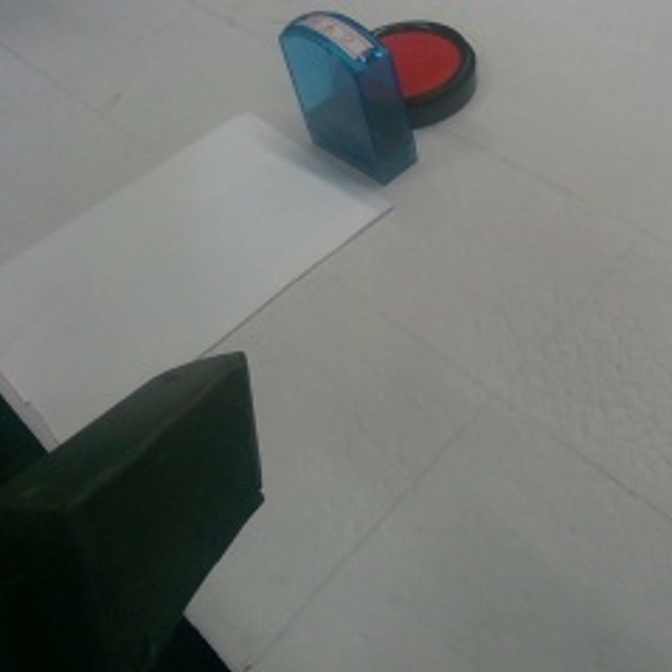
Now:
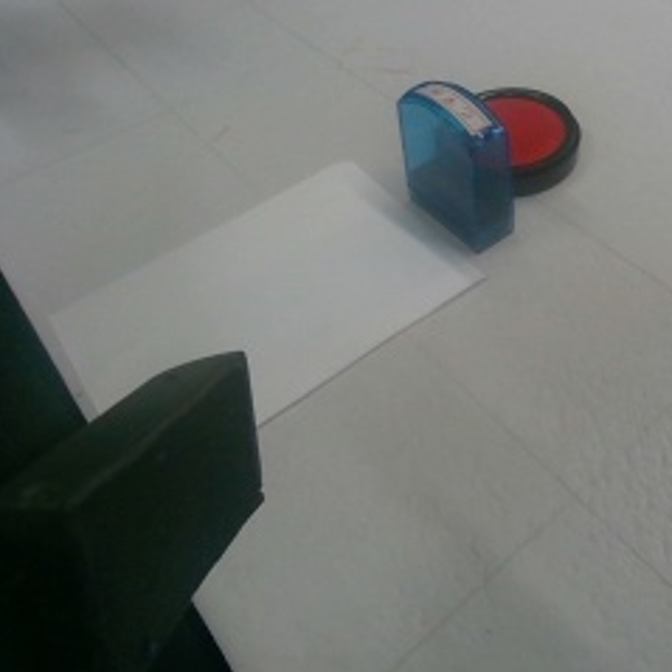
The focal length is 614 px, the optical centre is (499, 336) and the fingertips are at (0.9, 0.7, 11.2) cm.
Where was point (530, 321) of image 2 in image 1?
[440, 242]
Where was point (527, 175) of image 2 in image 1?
[426, 104]
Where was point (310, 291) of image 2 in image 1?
[220, 242]
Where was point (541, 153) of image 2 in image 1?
[437, 80]
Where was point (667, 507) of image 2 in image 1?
[584, 392]
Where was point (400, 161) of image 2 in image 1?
[296, 104]
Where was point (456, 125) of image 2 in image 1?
[338, 51]
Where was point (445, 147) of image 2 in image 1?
[332, 77]
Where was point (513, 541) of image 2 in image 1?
[437, 443]
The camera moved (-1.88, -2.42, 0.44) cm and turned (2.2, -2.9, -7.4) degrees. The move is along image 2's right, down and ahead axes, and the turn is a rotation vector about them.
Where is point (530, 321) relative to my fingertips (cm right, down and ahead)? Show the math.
Match in image 1: (440, 242)
Lens distortion: small
Without the rotation = (440, 242) rotated by (-2.2, 2.9, 7.4) degrees = (482, 261)
Parallax in y = 261 - 321 = -60 px
Pixels from centre = 261 - 336 = -75 px
Depth = (focal length * move down - pixels from centre * move ahead) / parallax = (614 * (-2.42) - (-75) * 0.44) / (-60) = (-1485.88 - (-33)) / (-60) = -1452.88 / (-60) = 24.2 cm
Right of the camera = (x - centre x) * depth / focal length = (530 - 499) * 24.2 / 614 = 1.2 cm
Down from the camera = (y - centre y) * depth / focal length = (321 - 336) * 24.2 / 614 = -0.6 cm
Offset = (right, down, depth) - fingertips = (1.2, -0.6, 24.2) - (0.9, 0.7, 11.2) = (0.3, -1.3, 13.0) cm
If I closed now, would that point be between the fingertips? no
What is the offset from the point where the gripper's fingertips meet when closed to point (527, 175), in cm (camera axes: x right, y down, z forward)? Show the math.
Match in image 1: (426, 104)
Lens distortion: small
Without the rotation = (426, 104) rotated by (-2.2, 2.9, 7.4) degrees = (486, 126)
Parallax in y = 126 - 175 = -49 px
Pixels from centre = 126 - 336 = -210 px
Depth = (focal length * move down - pixels from centre * move ahead) / parallax = (614 * (-2.42) - (-210) * 0.44) / (-49) = (-1485.88 - (-92.4)) / (-49) = -1393.48 / (-49) = 28.4 cm
Right of the camera = (x - centre x) * depth / focal length = (527 - 499) * 28.4 / 614 = 1.3 cm
Down from the camera = (y - centre y) * depth / focal length = (175 - 336) * 28.4 / 614 = -7.4 cm
Offset = (right, down, depth) - fingertips = (1.3, -7.4, 28.4) - (0.9, 0.7, 11.2) = (0.4, -8.1, 17.2) cm
If I closed now, would that point be between the fingertips? no
